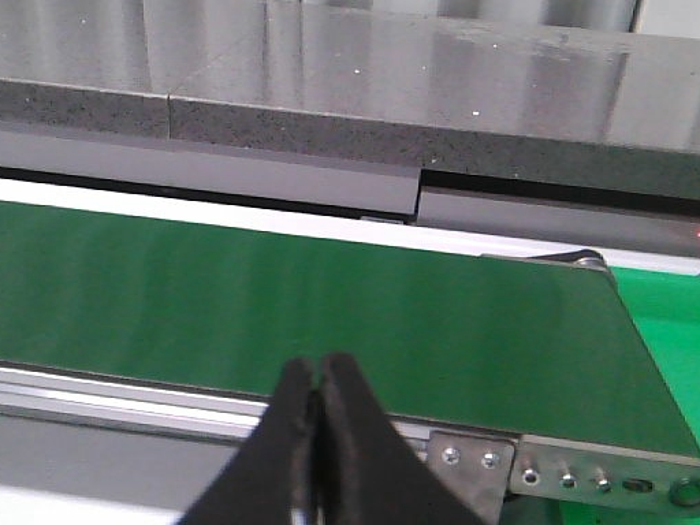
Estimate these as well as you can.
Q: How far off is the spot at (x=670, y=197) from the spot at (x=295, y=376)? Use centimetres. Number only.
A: 56.2
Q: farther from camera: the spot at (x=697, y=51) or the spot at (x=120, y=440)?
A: spot at (x=697, y=51)
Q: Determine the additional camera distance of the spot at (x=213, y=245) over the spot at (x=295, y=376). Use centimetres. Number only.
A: 29.1
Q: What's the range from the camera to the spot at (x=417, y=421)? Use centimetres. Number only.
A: 28.4
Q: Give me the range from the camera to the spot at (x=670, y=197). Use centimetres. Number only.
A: 58.7
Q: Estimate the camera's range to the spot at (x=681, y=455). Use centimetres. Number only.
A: 28.1
